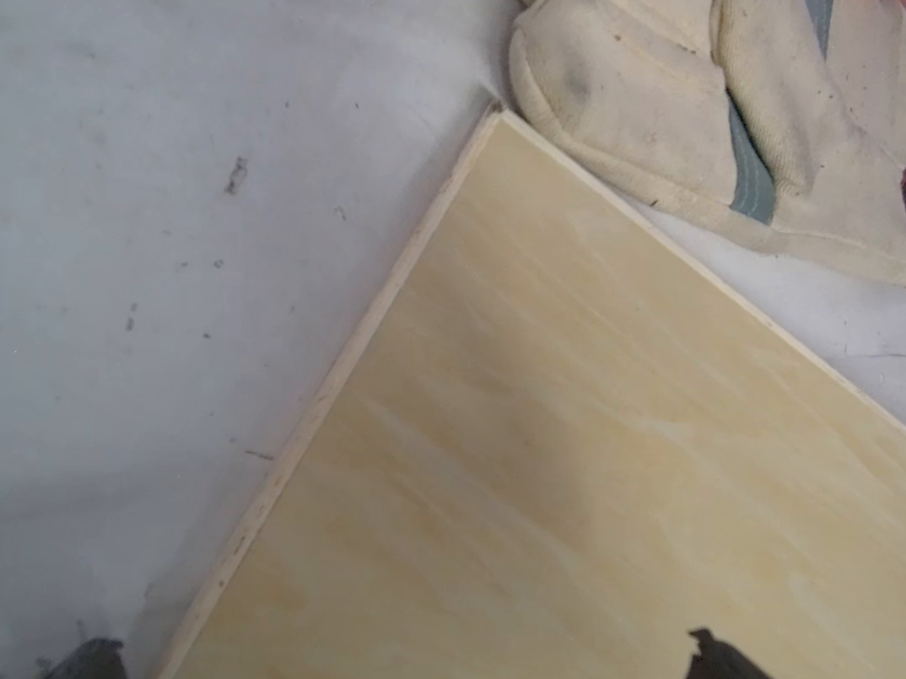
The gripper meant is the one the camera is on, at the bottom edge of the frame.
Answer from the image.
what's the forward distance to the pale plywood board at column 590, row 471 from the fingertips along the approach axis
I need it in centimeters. 4
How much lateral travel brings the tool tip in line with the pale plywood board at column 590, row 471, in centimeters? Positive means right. 4
